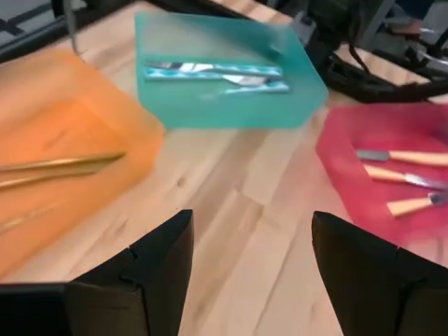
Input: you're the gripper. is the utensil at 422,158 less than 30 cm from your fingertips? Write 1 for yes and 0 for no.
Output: 0
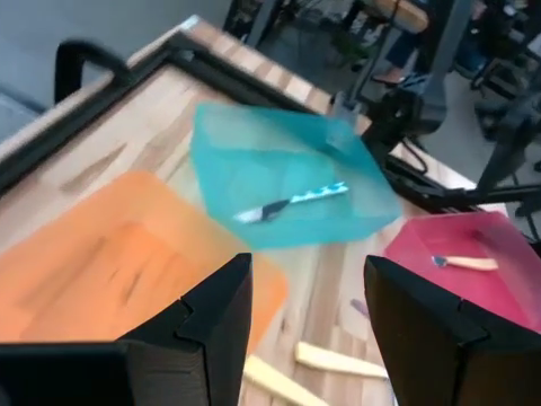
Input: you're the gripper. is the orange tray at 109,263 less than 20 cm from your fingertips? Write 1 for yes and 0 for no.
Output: 0
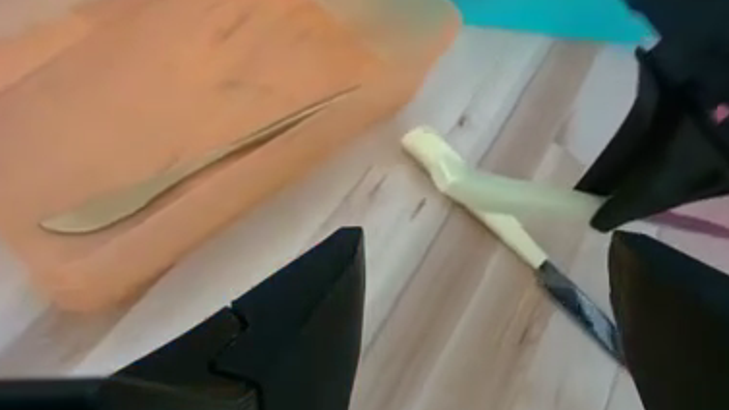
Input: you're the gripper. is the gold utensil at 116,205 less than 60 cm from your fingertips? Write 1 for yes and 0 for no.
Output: 1
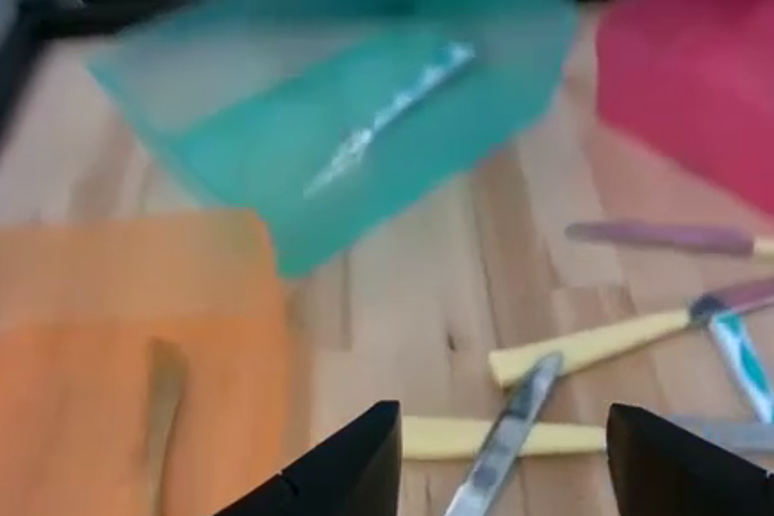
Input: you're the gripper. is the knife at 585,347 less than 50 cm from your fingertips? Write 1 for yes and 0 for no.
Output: 1
